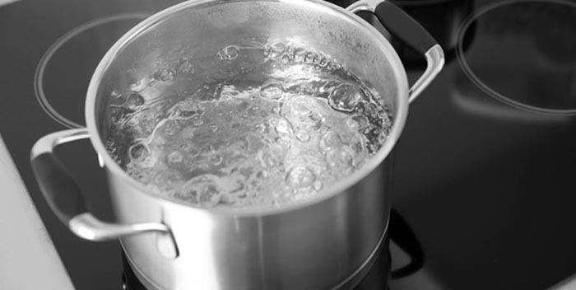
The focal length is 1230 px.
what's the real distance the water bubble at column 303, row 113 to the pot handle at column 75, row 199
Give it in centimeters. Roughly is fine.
18
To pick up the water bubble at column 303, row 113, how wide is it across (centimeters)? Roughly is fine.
3
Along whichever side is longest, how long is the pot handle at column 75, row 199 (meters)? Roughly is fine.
0.11
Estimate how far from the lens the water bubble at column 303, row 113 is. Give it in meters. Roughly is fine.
0.86
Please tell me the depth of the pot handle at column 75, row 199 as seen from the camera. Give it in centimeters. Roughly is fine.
75
